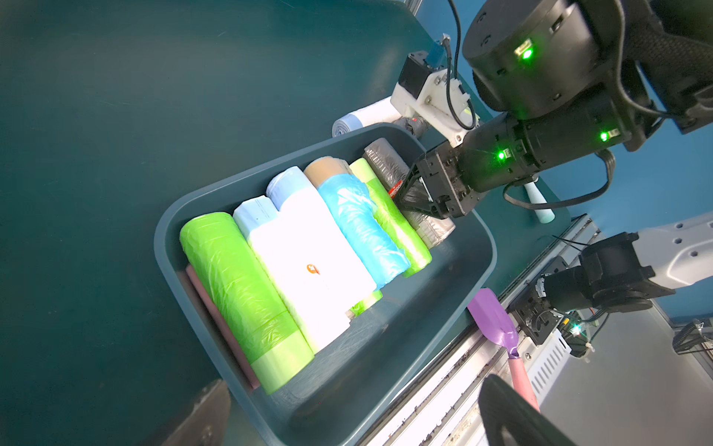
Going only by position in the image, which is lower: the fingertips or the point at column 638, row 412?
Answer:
the point at column 638, row 412
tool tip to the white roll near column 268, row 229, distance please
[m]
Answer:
0.164m
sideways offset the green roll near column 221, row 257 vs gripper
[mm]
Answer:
105mm to the left
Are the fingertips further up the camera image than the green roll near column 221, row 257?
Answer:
no
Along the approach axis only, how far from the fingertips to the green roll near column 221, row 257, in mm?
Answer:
111mm
